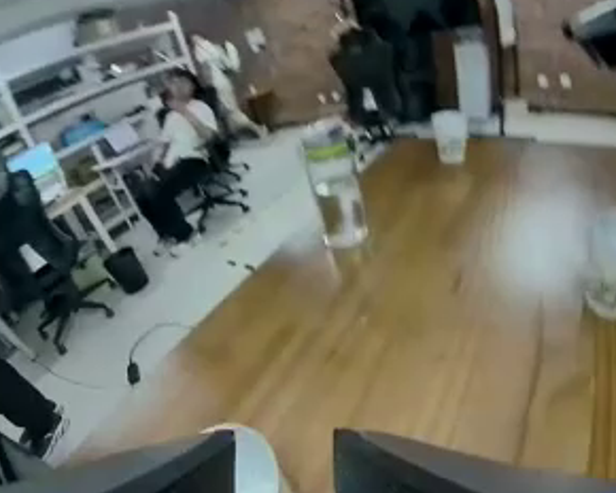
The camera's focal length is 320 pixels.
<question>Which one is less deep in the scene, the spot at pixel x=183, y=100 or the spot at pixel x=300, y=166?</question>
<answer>The spot at pixel x=183, y=100.</answer>
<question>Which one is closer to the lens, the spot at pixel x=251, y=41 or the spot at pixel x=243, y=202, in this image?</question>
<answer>The spot at pixel x=243, y=202.</answer>
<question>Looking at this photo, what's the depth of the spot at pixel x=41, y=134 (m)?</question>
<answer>3.20 m.</answer>
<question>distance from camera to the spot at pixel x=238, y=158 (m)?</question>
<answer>4.13 m.</answer>
